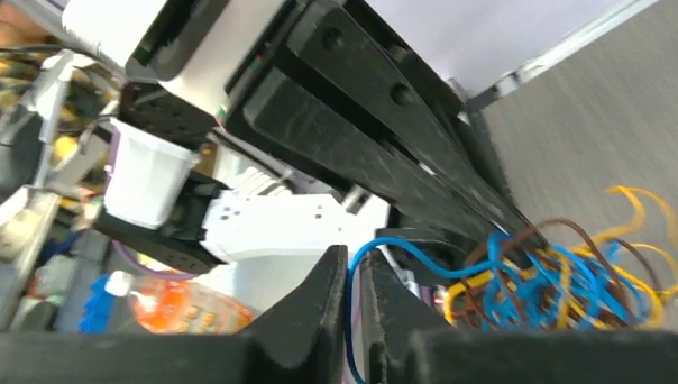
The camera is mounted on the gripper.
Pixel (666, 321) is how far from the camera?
Its depth is about 0.365 m.
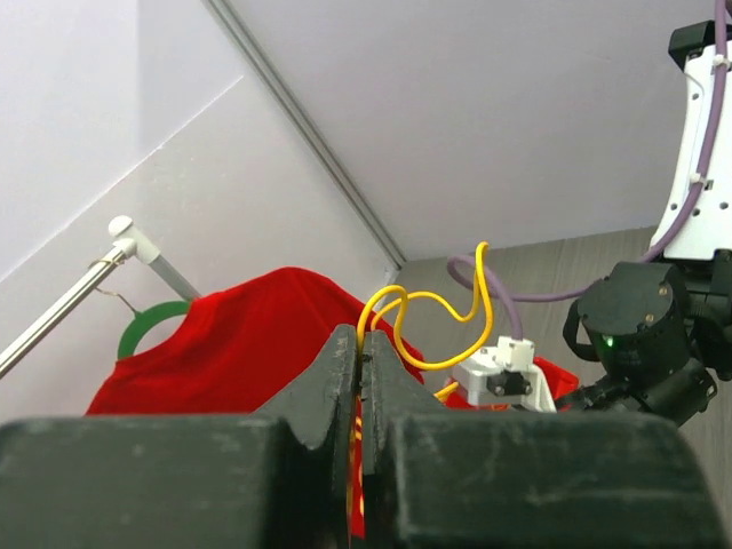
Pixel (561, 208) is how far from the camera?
Its depth is about 0.978 m.
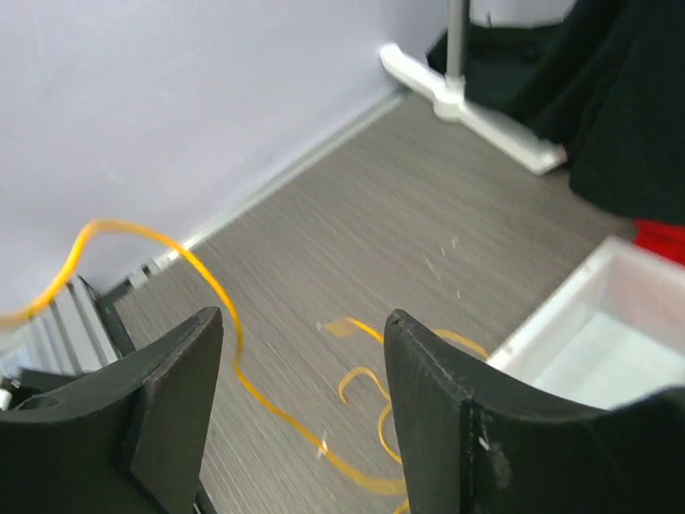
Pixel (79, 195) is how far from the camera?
Its depth is about 0.556 m.
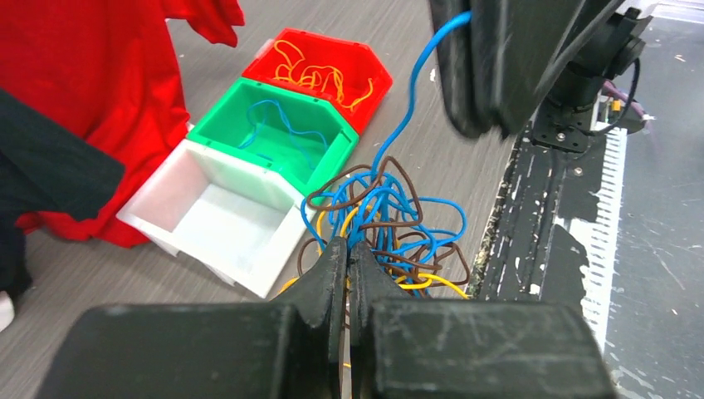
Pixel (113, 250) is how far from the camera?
Its depth is about 0.457 m.
